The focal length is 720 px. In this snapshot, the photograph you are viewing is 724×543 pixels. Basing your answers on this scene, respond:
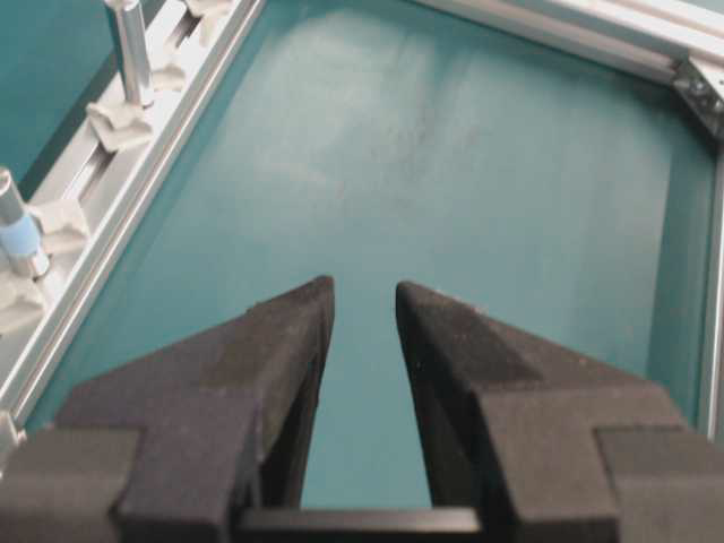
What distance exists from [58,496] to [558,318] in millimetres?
260

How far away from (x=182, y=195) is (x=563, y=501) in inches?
10.19

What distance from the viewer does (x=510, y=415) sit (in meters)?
0.074

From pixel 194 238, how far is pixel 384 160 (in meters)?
0.092

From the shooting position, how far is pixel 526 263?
30.8 centimetres

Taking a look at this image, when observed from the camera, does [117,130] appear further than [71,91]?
No

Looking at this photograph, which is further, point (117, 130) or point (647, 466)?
point (117, 130)

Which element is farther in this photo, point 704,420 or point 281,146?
point 281,146

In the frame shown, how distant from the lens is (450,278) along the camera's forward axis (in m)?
0.300

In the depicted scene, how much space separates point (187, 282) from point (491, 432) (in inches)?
8.86

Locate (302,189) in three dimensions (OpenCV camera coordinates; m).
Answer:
(-0.020, -0.033, 0.310)

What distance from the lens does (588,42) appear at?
36.3 cm

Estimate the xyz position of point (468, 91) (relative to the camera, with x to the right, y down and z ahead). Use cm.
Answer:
(5.8, -8.6, 35.0)

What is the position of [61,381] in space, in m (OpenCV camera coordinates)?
(-0.103, 0.041, 0.257)

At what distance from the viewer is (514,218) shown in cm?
31.8

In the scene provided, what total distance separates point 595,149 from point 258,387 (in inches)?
11.88

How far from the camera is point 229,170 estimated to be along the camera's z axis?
12.19 inches

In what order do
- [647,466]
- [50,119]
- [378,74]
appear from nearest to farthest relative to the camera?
[647,466]
[50,119]
[378,74]

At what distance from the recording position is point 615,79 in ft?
1.207

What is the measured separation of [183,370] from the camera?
85 millimetres

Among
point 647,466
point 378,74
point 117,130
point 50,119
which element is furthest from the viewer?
point 378,74

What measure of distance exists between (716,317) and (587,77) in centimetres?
14.0

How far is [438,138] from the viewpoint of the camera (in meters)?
0.334
